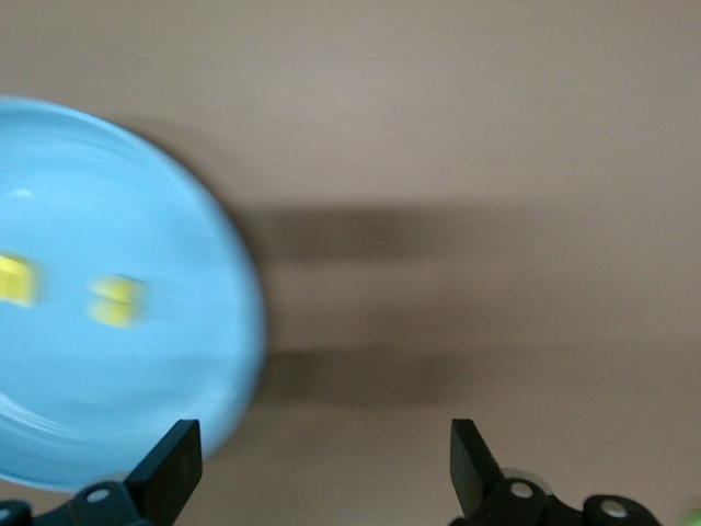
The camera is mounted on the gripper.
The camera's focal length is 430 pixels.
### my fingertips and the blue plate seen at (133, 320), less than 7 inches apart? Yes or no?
yes

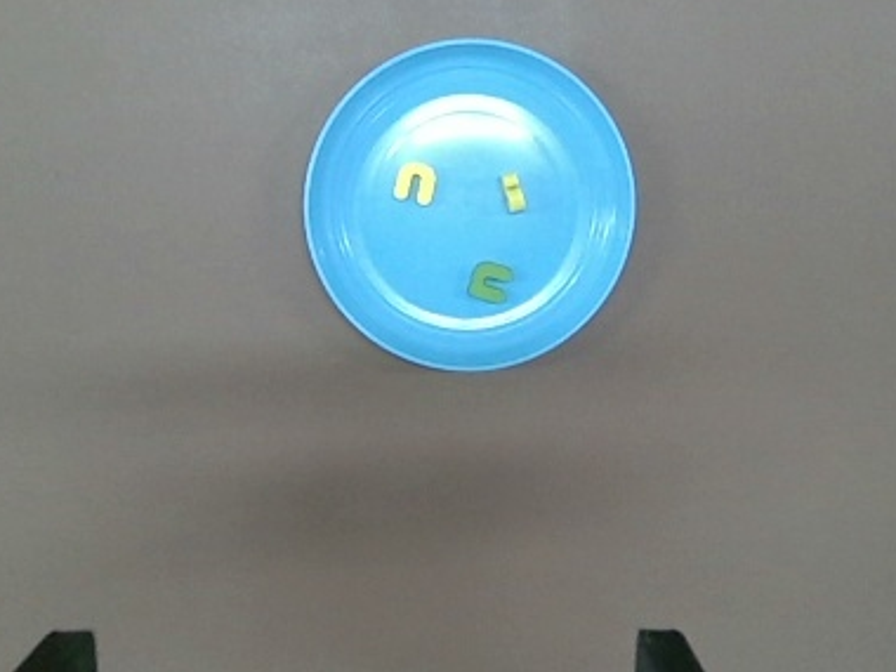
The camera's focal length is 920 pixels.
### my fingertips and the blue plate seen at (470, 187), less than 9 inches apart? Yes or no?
no

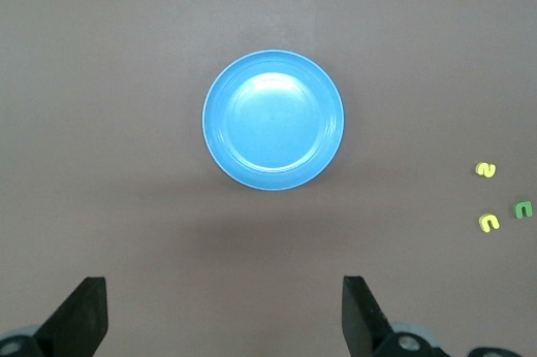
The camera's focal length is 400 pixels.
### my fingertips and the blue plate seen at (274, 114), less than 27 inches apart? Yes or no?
yes

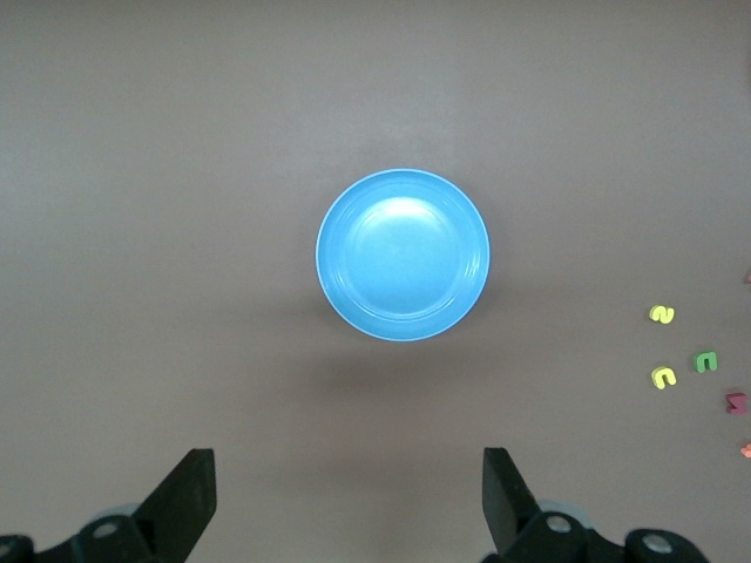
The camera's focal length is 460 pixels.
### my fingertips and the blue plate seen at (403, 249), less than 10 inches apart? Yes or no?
no

